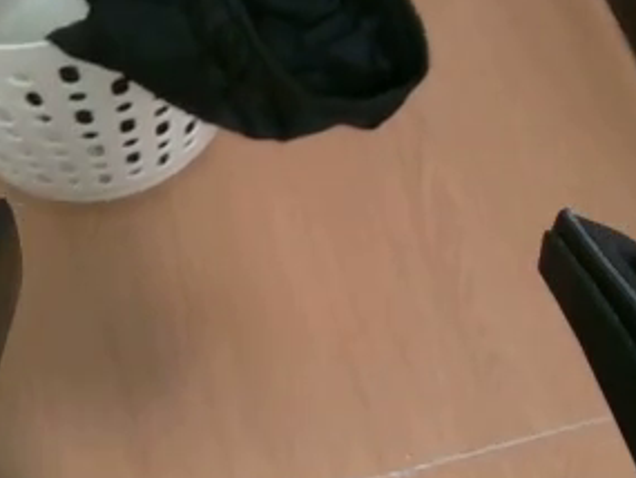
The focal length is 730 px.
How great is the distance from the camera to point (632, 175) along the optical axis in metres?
0.88

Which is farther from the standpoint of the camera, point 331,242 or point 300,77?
point 331,242

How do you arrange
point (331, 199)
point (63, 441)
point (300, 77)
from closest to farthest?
1. point (300, 77)
2. point (63, 441)
3. point (331, 199)

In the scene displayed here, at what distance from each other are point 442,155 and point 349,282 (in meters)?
0.20

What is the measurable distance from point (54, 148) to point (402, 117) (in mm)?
414

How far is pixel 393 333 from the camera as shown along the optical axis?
755 millimetres

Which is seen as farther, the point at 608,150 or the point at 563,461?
the point at 608,150

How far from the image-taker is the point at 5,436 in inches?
25.69

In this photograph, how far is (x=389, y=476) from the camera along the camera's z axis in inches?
27.30

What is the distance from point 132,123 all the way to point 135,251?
7.06 inches

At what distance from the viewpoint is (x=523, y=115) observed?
892 mm

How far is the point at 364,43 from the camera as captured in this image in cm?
47.9

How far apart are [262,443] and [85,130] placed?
333 mm

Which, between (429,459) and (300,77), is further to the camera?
(429,459)

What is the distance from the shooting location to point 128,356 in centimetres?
70.4

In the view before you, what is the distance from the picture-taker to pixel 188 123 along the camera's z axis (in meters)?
0.68

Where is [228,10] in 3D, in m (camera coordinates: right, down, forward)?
(-0.052, -0.131, 0.418)

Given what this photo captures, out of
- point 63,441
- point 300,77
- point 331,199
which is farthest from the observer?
point 331,199

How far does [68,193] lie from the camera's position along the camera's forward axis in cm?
73.5

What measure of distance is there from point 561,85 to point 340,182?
0.31 m

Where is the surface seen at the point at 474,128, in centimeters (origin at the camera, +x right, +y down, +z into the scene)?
(17.7, -12.7, 87.4)

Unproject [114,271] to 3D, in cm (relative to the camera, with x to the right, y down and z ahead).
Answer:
(-21.3, 3.4, 74.0)

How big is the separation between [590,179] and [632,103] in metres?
0.13
